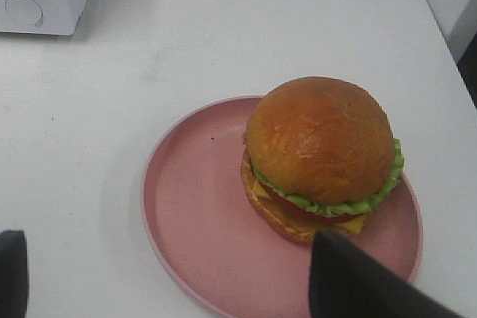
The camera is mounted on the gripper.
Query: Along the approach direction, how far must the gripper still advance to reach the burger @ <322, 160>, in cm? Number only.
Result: 18.4
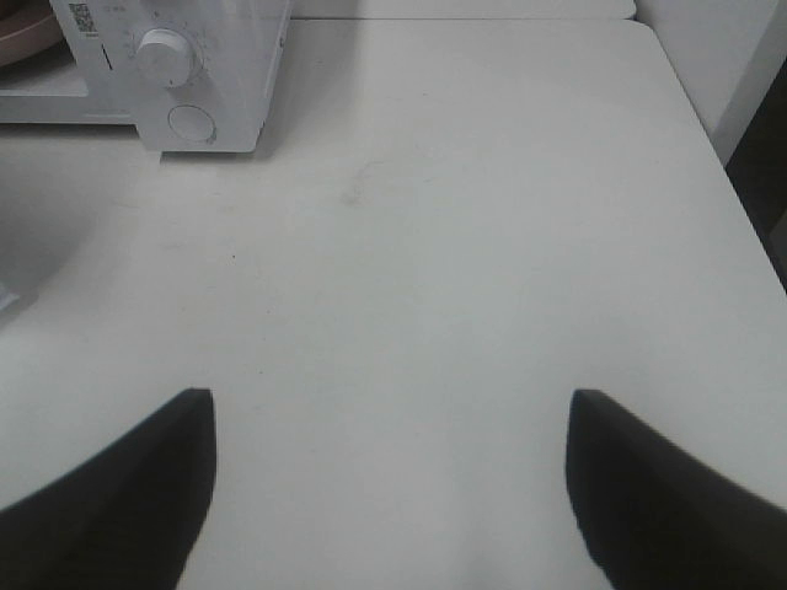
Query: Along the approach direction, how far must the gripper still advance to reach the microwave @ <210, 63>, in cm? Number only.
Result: 37.6
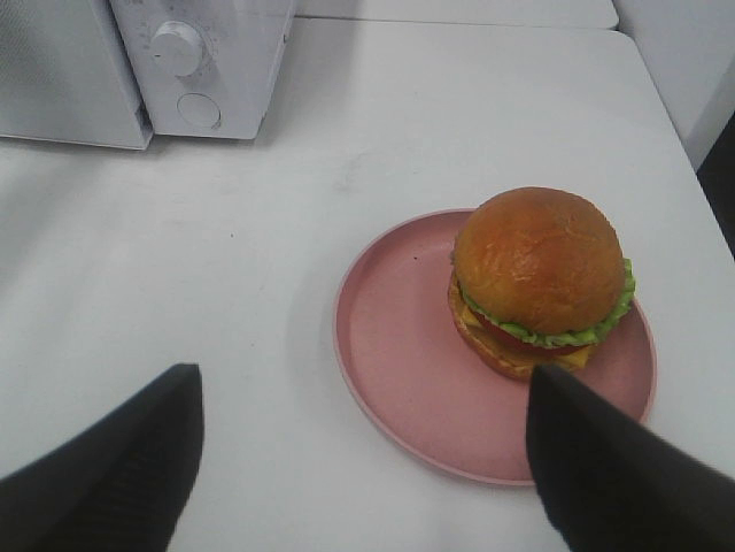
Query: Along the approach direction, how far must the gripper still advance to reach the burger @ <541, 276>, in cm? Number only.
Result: 18.5
